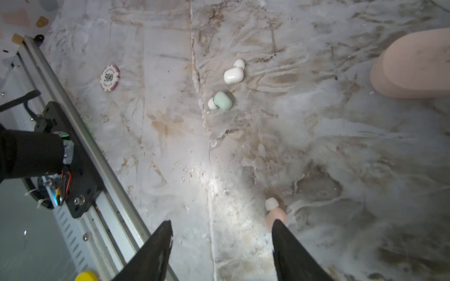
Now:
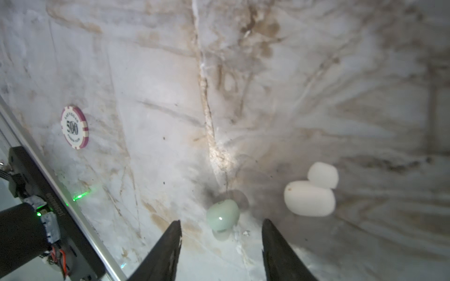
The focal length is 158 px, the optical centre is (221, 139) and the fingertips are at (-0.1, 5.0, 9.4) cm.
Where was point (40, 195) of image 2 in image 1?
[65, 131]
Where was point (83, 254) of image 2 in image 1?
[89, 171]
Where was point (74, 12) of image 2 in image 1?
[128, 17]
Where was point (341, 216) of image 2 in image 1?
[249, 87]
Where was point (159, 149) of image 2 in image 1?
[164, 78]
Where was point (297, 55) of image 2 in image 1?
[230, 25]
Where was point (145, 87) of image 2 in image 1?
[162, 47]
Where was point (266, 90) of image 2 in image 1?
[218, 39]
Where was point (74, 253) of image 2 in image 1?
[81, 172]
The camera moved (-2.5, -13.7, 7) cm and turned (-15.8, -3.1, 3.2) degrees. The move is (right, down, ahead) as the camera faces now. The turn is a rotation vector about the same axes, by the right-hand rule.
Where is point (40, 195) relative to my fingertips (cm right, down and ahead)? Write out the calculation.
Same point in image 1: (65, 131)
Lens distortion: small
Without the rotation = (65, 131) rotated by (15.8, 3.1, -3.2) degrees = (73, 96)
Shift in y = 96 − 195 = -99 px
Pixels from centre = 96 − 139 = -43 px
Depth = (focal length × move down − pixels from centre × move ahead) / shift = (158 × (-13.7) − (-43) × 7) / (-99) = (-2164.6 − (-301)) / (-99) = -1863.6 / (-99) = 18.8 cm
Right of the camera ≈ -21.7 cm
Down from the camera ≈ 6.3 cm
From the fingertips = (right, down, depth) − fingertips = (-21.7, 6.3, 18.8) − (-0.1, 5.0, 9.4) = (-21.6, 1.3, 9.4) cm
If I closed now, would that point be between the fingertips? no
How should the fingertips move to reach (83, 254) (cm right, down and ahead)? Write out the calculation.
Same point in image 1: (89, 171)
Lens distortion: small
Without the rotation = (89, 171) rotated by (15.8, 3.1, -3.2) degrees = (106, 133)
Shift in y = 133 − 254 = -121 px
Pixels from centre = 133 − 139 = -6 px
Depth = (focal length × move down − pixels from centre × move ahead) / shift = (158 × (-13.7) − (-6) × 7) / (-121) = (-2164.6 − (-42)) / (-121) = -2122.6 / (-121) = 17.5 cm
Right of the camera ≈ -15.4 cm
Down from the camera ≈ 12.1 cm
From the fingertips = (right, down, depth) − fingertips = (-15.4, 12.1, 17.5) − (-0.1, 5.0, 9.4) = (-15.3, 7.1, 8.1) cm
If I closed now, would that point be between the fingertips? no
